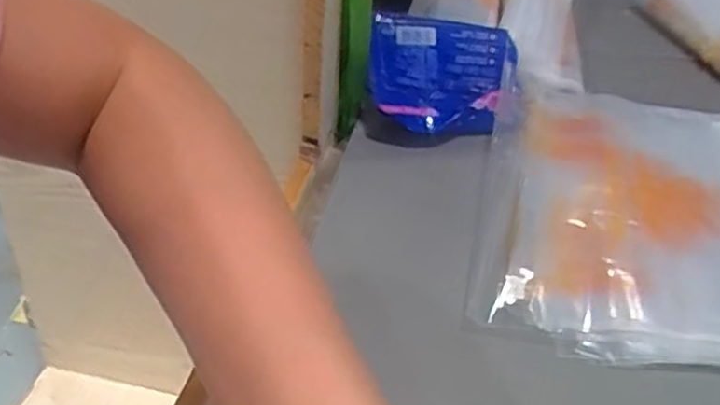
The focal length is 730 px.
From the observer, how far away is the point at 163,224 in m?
0.29

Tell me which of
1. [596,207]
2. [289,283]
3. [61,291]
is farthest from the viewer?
[61,291]

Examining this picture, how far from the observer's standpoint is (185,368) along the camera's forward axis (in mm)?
832

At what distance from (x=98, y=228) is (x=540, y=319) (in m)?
0.49

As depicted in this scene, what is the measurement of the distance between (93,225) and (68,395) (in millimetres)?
244

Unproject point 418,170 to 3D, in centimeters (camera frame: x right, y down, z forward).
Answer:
(4.8, -2.6, 59.8)

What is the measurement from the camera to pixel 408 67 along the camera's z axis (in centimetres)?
62.2

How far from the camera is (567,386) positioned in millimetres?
433

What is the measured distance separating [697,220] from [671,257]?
7.0cm

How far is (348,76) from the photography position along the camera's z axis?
2.098 ft

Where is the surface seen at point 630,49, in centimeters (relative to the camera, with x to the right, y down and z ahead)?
(29.3, -16.5, 79.1)

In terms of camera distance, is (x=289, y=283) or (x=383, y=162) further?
(x=383, y=162)

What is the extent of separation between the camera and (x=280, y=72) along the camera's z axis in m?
0.57

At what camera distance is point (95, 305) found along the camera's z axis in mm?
806

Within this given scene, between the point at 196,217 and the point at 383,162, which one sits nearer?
the point at 196,217

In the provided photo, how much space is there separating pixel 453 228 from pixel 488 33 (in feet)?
0.57

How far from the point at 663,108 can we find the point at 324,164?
31.0 centimetres

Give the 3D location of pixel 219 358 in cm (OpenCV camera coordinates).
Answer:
(-5.1, 5.7, 26.8)

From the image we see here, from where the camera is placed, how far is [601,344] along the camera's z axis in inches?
16.79

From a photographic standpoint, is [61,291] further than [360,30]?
Yes

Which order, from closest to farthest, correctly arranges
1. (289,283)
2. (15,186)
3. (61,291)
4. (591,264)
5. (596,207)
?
(289,283)
(591,264)
(596,207)
(15,186)
(61,291)

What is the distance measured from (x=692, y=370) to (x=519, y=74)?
0.30 metres

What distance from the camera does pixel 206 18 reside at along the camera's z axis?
606mm
